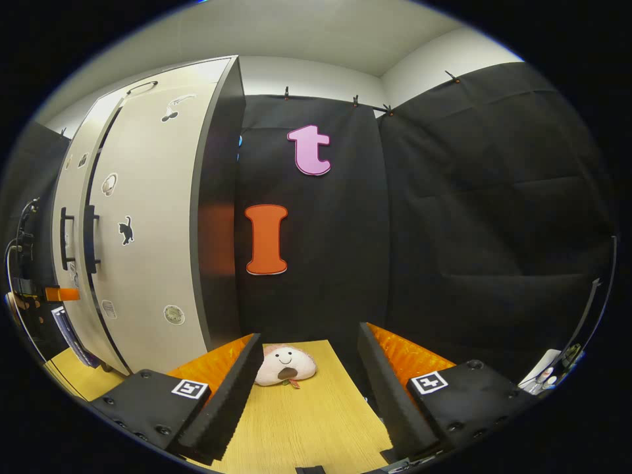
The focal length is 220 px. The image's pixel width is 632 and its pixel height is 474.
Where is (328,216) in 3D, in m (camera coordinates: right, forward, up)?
(0.054, 0.910, 0.103)

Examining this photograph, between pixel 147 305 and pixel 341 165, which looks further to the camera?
pixel 341 165

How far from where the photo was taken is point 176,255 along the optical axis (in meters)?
0.33

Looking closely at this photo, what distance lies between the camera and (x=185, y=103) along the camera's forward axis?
0.32 metres

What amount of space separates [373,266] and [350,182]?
18.11 inches

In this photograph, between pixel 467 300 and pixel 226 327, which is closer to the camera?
pixel 226 327

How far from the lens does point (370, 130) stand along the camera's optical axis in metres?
0.97

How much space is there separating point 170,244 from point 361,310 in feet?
2.90

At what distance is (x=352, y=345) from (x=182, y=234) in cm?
98.5

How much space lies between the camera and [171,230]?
1.073ft

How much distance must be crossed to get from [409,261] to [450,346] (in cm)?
50.4

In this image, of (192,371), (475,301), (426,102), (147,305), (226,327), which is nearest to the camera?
(192,371)

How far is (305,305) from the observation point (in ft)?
2.89

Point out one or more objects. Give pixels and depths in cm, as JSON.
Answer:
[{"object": "black cloth wall", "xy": [474, 217], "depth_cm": 62.8}]

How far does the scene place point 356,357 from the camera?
0.94 meters

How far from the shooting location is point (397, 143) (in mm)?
915

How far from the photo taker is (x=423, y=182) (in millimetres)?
815

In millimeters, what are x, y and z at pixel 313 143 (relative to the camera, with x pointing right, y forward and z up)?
(-6, 902, 500)
